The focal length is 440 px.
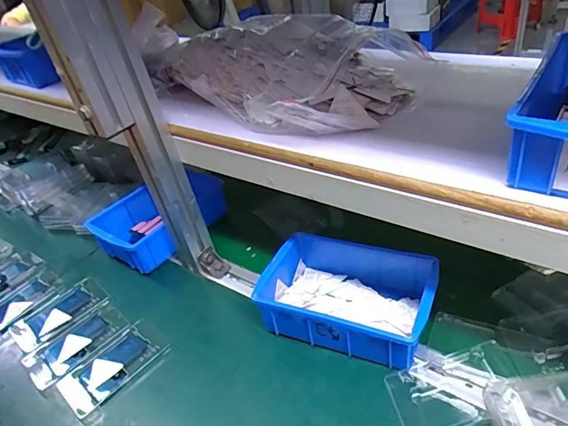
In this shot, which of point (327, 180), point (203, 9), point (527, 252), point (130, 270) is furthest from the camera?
point (203, 9)

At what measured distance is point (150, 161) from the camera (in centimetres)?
55.6

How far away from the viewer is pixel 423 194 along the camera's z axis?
377 mm

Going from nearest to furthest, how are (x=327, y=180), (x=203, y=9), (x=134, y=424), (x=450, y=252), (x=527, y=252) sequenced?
(x=527, y=252), (x=327, y=180), (x=134, y=424), (x=450, y=252), (x=203, y=9)

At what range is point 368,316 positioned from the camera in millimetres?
520

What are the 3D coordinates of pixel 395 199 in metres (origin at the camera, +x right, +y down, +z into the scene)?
(0.107, -0.013, 0.415)

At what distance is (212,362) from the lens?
0.537 m

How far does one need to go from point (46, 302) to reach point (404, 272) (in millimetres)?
525

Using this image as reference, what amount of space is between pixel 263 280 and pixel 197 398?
15.3cm

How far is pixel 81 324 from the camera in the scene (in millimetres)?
622

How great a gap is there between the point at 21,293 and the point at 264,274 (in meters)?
0.419

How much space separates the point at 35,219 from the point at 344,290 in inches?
25.38

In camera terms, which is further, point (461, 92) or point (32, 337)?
point (32, 337)

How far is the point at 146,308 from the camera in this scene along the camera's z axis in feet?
2.051

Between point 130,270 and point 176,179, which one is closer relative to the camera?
point 176,179

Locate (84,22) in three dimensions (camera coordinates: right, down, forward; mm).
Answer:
(-205, -195, 457)

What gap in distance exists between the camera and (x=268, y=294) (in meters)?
0.544

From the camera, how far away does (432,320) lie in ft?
1.704

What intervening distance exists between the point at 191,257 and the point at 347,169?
0.331m

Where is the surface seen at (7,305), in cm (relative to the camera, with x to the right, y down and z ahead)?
(-42.0, 14.2, 68.1)

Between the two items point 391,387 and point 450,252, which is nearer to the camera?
point 391,387

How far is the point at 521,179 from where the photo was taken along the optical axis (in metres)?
0.333

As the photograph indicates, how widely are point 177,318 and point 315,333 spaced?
0.224m
